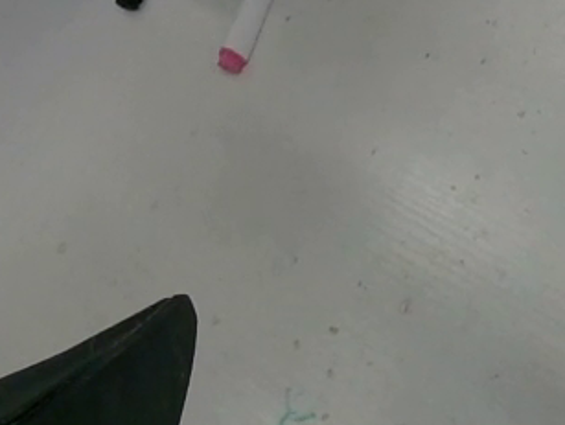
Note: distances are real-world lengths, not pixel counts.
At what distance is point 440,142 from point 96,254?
0.516 feet

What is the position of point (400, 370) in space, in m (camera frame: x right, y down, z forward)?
(0.043, 0.058, 0.263)

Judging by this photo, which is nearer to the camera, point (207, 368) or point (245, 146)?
point (207, 368)

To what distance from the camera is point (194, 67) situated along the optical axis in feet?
1.130

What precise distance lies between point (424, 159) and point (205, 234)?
0.097 meters

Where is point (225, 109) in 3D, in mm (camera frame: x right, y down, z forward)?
(-24, -46, 330)

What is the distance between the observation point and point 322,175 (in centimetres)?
30.0

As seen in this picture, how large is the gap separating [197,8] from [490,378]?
0.722 ft

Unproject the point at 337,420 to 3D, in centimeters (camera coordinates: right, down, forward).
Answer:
(2.1, 7.6, 26.7)

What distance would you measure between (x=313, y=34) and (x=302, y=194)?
0.076 meters

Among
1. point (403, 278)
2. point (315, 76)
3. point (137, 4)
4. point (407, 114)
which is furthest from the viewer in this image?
point (137, 4)

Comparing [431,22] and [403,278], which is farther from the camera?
[431,22]

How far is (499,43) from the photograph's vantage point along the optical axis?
0.942 ft

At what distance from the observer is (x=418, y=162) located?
285 mm

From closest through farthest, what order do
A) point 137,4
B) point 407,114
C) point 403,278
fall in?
point 403,278 < point 407,114 < point 137,4

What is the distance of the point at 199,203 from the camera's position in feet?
1.049

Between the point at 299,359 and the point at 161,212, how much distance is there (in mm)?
93

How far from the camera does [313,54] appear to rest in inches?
12.64

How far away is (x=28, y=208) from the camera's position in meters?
0.356

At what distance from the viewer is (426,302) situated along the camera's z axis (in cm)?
26.7

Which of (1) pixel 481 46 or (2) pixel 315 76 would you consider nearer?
(1) pixel 481 46

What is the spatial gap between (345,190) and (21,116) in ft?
0.577

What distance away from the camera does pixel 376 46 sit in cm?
30.9
